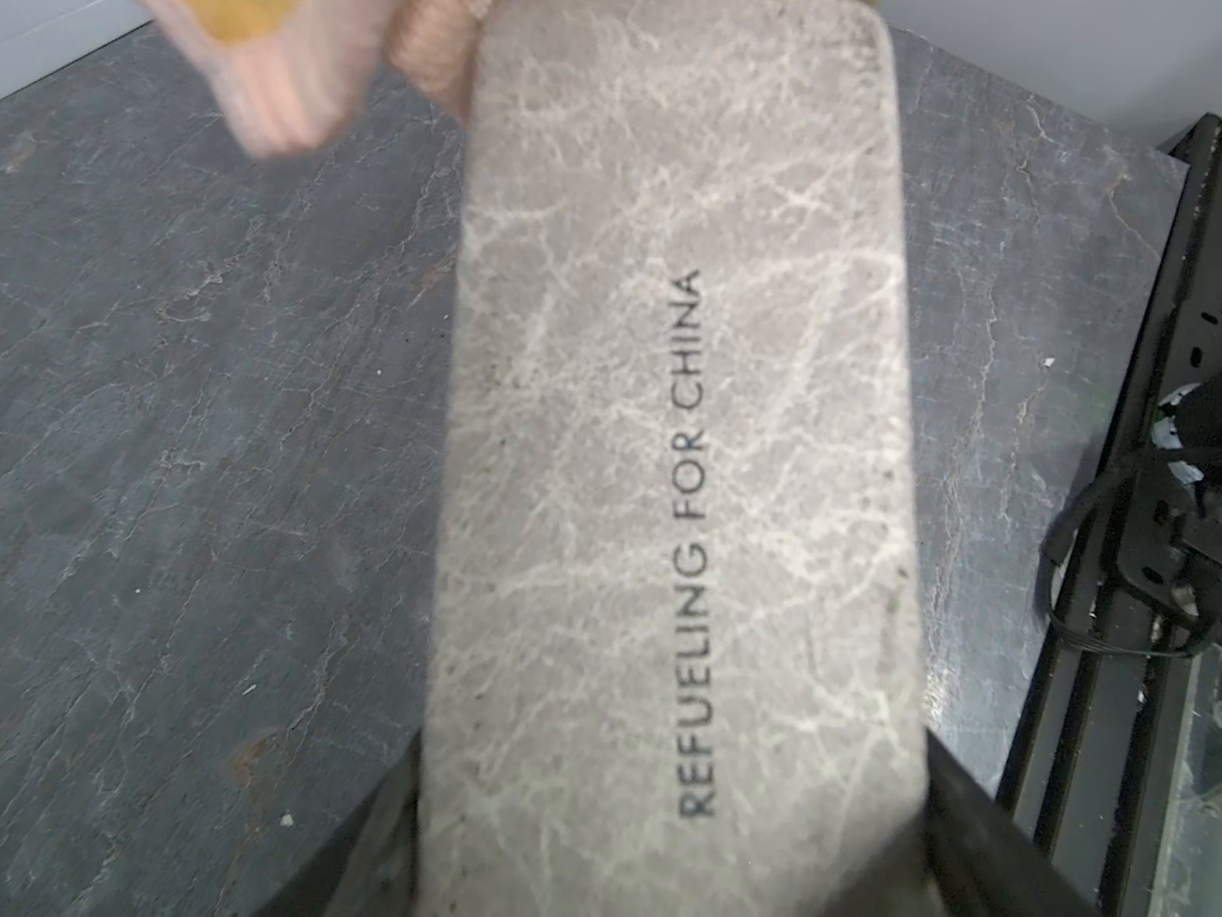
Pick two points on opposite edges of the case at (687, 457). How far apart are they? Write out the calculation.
Actual size ~ 6.3 cm
Edge pixels: (447, 451), (912, 463)
Size in pixels = sqrt((912 - 447)**2 + (463 - 451)**2) = 465 px
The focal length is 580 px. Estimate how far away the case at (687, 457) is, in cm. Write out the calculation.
Depth = focal length * actual size / size in pixels = 580 * 6.3 / 465 = 7.9 cm
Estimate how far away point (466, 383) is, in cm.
8.0
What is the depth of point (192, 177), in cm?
37.1
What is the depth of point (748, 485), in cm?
7.8
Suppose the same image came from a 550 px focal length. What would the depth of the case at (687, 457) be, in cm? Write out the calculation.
Depth = focal length * actual size / size in pixels = 550 * 6.3 / 465 = 7.5 cm
